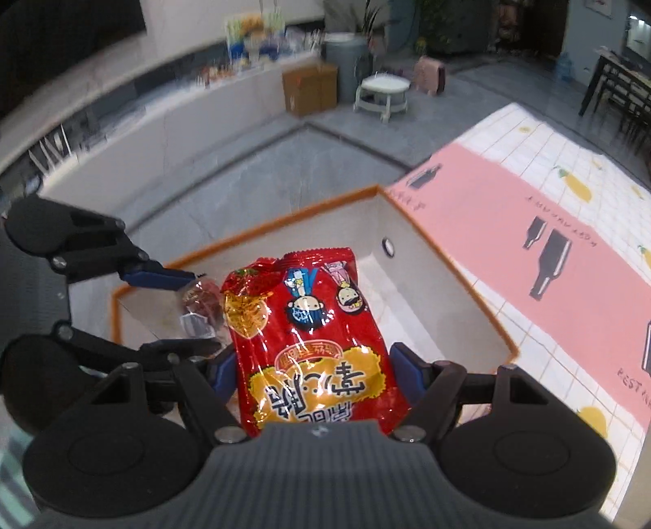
### Is the point at x=383, y=27 farther from the camera than the red bag at x=313, y=346, or is it the other way around?
the point at x=383, y=27

### For this image, is the camera closer to the point at x=312, y=66 or not, when compared with the point at x=261, y=189? Answer yes or no.
no

### Estimate the distance from the camera to the point at x=560, y=135. Answer in mm. A rough figure will do.
613 mm

### Quick one: depth of the point at x=461, y=46 (mm)? A rough figure will do.
2184 mm

### Depth of the point at x=161, y=198 from the viewer (mm)? A rough figure will do.
1162 mm

### Depth of the point at x=524, y=210 from the viewer (mm)? A rough figure will do.
432 mm

### If you stretched a string from the red bag at x=313, y=346 straight to the point at x=312, y=66, how long would it be (mm)? A rough figure will do.
1712 mm

### What's the straight distance from the point at x=161, y=198 over to the point at x=560, y=135 (mm)? A rough figure will do.
1489 mm

